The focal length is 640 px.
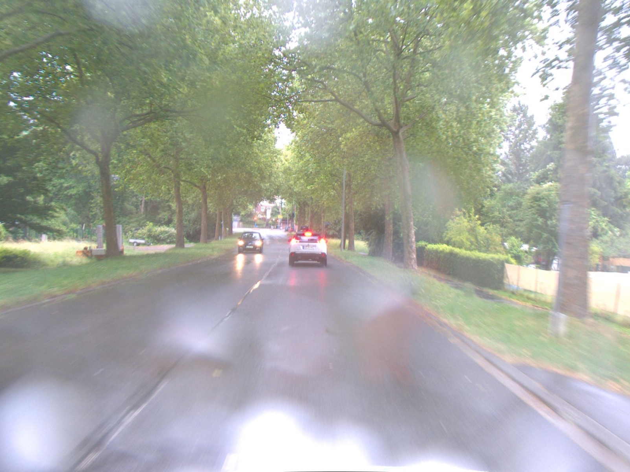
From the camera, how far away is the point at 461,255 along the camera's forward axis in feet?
140

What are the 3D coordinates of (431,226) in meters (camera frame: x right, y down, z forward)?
(11.49, -0.91, 62.27)

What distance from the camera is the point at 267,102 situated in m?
26.5

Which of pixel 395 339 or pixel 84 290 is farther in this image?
pixel 84 290

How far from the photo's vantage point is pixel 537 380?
6.60m

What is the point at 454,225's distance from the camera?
170 feet

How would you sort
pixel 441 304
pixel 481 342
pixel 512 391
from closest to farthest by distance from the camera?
pixel 512 391
pixel 481 342
pixel 441 304

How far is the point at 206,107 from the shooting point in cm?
3139

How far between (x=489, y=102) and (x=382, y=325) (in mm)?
19710

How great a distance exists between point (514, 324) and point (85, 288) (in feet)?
34.4

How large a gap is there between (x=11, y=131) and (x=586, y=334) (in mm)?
27255

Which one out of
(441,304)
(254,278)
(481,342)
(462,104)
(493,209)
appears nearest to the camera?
(481,342)

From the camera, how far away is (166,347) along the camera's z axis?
825 cm

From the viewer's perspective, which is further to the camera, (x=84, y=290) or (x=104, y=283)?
(x=104, y=283)

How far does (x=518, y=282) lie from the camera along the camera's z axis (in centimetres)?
3199

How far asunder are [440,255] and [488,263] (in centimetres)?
1318

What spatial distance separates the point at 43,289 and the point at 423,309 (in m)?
7.86

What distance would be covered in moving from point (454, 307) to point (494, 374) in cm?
482

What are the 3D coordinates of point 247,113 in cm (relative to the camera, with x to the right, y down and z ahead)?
(-322, -560, 3055)

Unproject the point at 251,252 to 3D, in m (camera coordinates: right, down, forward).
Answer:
(-4.63, 1.17, 46.62)

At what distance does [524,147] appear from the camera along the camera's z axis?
242 feet

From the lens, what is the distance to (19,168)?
34.7m

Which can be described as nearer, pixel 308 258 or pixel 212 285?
pixel 212 285
